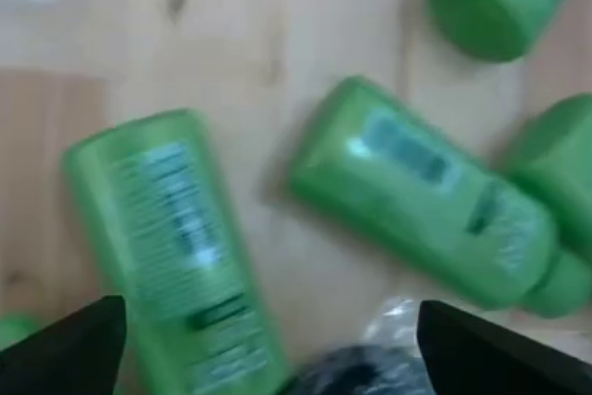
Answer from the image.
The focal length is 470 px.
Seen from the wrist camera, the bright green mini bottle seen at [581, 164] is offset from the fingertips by 3.7 in right.
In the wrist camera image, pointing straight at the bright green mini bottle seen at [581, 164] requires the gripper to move up.
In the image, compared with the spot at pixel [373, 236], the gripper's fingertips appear lower.
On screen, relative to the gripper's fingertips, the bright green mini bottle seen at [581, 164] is higher.
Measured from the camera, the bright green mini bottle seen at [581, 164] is 5.5 in away.
